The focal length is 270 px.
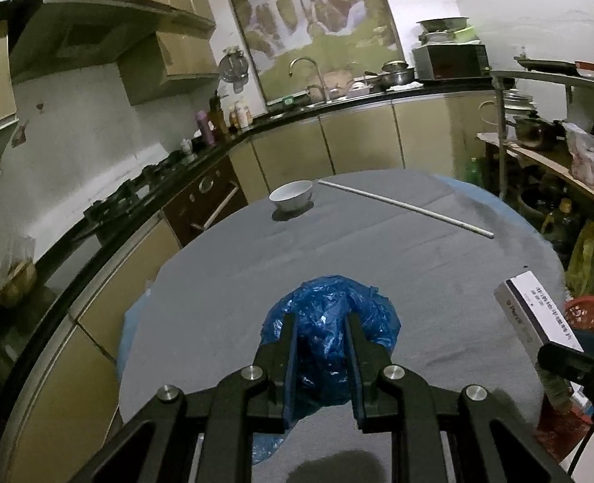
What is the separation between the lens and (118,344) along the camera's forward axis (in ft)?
1.642

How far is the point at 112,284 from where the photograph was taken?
53.0cm

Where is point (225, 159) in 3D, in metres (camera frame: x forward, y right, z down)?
(1.196, -0.332, -0.375)

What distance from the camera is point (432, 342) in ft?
0.936

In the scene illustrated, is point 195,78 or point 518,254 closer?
point 518,254

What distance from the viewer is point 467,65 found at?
3.987ft

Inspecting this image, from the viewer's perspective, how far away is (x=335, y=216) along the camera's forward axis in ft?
2.070

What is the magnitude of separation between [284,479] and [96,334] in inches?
19.30

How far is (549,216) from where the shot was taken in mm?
623

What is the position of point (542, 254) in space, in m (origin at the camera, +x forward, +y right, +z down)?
(0.299, 0.381, 0.016)

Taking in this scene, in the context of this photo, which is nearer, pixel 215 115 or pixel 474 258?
pixel 474 258

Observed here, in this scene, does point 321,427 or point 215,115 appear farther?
point 215,115

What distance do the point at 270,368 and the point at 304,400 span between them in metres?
0.049

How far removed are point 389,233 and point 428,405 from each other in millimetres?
472

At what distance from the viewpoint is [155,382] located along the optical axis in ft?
1.183

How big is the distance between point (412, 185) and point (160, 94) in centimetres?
160.1

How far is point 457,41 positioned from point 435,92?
47.2 centimetres

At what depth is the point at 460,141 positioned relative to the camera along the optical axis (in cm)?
135.8

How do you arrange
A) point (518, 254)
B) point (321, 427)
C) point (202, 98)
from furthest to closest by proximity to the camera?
point (202, 98), point (518, 254), point (321, 427)

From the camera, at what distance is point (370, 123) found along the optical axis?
141.0 cm

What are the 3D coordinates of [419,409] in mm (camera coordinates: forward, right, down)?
(57, 31, 44)

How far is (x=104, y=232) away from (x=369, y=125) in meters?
1.381

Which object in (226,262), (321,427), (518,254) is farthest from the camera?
(226,262)
